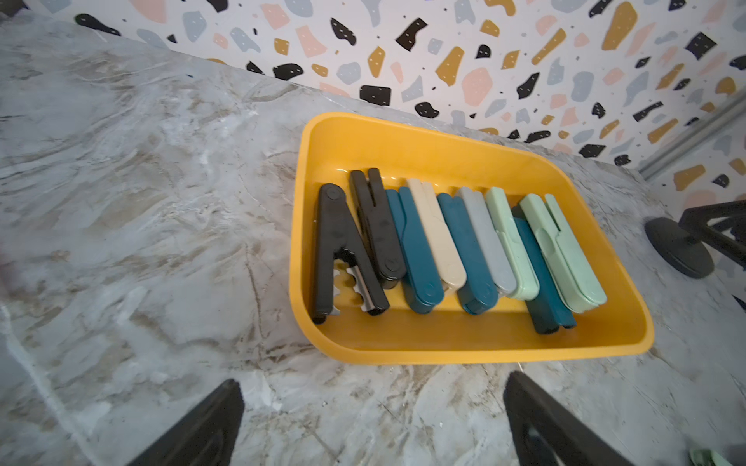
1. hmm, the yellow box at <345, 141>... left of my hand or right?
Left.
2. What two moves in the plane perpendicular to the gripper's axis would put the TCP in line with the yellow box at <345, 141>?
Left 3 cm, up 5 cm.
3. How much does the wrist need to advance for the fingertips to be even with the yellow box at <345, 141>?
25 cm.
